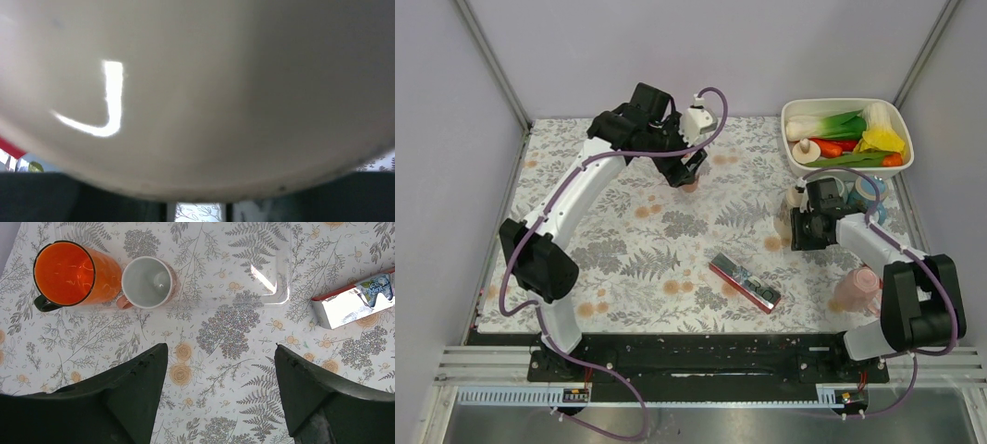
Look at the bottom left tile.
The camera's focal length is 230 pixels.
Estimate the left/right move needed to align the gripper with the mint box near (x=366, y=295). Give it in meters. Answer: 0.210 m right
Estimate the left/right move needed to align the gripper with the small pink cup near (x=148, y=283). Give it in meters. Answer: 0.121 m left
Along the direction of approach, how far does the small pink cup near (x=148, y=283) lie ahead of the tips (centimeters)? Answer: 20.3 cm
